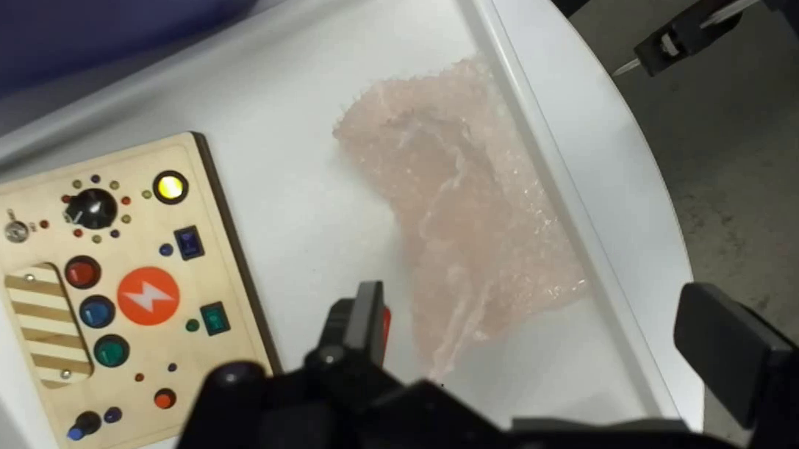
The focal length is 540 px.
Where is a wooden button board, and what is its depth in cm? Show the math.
Location: (123, 296)
Endpoints: (17, 333), (243, 258)
Span in the image = sqrt((243 - 17)^2 + (333 - 258)^2) = 238 px
True span ≈ 15.9 cm
Depth = focal length * true span / span in the image = 540 * 15.9 / 238 = 36.1 cm
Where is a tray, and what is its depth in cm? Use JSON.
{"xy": [309, 62], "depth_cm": 38.7}
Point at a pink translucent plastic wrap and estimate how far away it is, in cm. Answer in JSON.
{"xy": [470, 216], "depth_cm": 40.0}
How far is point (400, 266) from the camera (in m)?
0.401
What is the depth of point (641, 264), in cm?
42.1
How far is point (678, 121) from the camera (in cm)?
122.9
